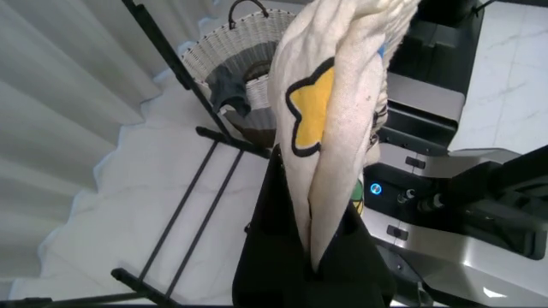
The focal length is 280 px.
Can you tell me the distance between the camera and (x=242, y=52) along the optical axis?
1.128 m

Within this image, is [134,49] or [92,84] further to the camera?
[134,49]

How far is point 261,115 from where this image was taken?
1.016m

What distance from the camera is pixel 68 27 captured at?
3.404ft

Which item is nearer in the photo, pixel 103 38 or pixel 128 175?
pixel 103 38

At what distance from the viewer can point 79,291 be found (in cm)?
115.7

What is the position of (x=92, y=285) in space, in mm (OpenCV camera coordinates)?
(-757, 545, 1160)

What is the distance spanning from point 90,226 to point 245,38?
1089 mm

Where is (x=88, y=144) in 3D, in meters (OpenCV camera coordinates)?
(-0.862, -0.058, 1.290)

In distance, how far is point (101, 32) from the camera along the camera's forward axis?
1115 mm

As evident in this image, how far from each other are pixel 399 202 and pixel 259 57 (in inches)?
38.30

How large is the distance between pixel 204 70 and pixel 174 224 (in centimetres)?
66.7

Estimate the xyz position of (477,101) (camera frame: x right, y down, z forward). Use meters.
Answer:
(0.860, -0.232, 1.152)

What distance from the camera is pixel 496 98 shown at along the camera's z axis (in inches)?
45.13

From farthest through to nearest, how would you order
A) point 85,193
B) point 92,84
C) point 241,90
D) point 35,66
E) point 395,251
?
point 85,193, point 92,84, point 35,66, point 241,90, point 395,251

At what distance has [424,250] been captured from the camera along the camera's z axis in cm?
33.7

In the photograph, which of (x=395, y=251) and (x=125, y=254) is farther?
(x=125, y=254)

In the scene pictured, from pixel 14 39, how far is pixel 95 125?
43.9 centimetres

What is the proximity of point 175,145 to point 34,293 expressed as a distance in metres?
0.850

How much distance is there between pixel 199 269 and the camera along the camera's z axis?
1.114 m

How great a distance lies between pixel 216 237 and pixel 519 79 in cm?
144.9

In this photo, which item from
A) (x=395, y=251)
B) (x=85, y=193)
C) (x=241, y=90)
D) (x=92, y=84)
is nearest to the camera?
(x=395, y=251)

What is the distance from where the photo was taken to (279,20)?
3.274 feet
